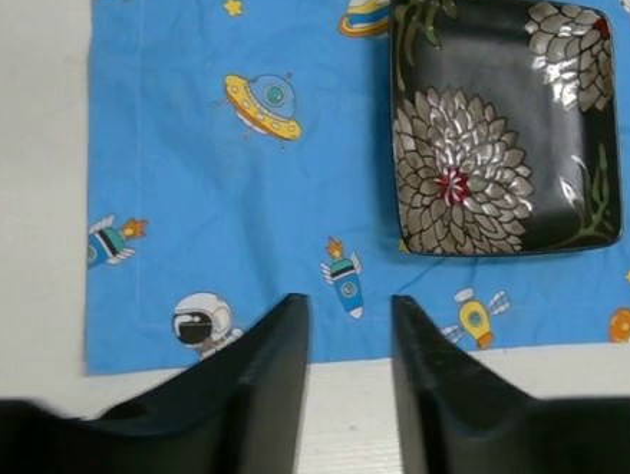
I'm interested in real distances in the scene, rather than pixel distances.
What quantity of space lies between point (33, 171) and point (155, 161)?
2.63 inches

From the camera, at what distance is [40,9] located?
34.4 centimetres

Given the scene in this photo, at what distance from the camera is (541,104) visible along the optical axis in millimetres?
423

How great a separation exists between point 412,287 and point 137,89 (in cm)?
22.1

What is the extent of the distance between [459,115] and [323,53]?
0.11 meters

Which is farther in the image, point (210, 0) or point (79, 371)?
point (210, 0)

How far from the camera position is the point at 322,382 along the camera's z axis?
37.5 centimetres

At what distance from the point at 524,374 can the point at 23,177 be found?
0.36 metres

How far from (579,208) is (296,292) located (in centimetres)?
22.8

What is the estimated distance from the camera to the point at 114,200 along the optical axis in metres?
0.35

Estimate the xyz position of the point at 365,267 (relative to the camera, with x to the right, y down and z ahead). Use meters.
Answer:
(0.035, 0.021, 0.386)

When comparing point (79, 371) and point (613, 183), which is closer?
point (79, 371)

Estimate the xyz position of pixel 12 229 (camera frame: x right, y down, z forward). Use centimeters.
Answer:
(-17.0, -0.4, 33.3)

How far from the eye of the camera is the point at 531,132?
41.9cm

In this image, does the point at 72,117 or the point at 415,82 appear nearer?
the point at 72,117

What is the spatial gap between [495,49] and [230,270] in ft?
0.83

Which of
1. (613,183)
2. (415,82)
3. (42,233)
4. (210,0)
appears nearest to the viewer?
(42,233)

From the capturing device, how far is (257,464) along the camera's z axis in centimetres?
8.3

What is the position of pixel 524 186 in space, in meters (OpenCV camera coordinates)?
(0.159, -0.039, 0.413)

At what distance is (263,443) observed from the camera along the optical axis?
0.09 metres

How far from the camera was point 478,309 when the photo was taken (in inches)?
16.02

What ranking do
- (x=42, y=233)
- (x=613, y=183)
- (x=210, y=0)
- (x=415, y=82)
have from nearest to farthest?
(x=42, y=233) < (x=210, y=0) < (x=415, y=82) < (x=613, y=183)

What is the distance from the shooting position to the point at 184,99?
0.36m
